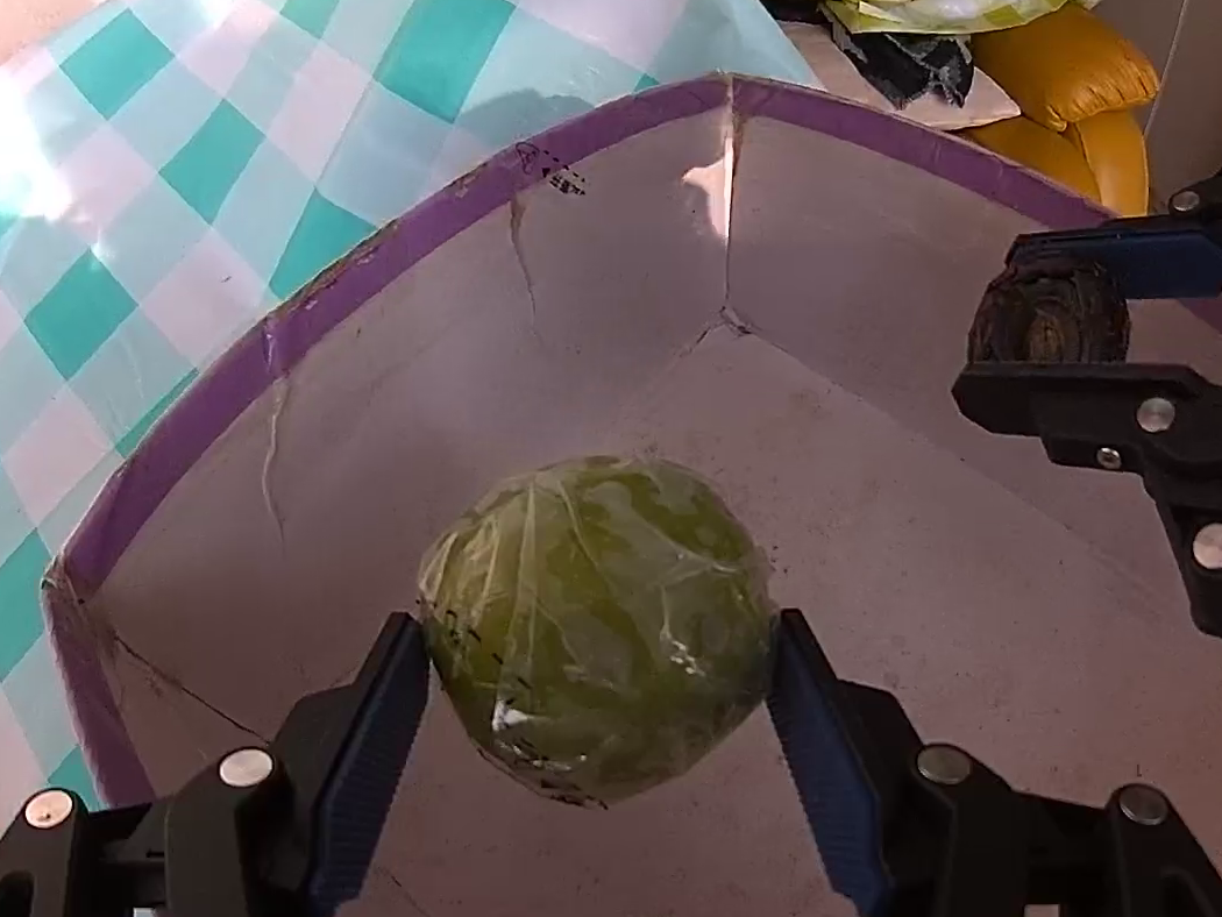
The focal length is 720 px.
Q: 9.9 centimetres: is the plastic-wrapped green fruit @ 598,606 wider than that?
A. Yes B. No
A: B.
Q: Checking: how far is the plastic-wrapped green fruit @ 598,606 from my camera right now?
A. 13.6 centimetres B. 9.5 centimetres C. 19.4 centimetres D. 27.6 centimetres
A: B.
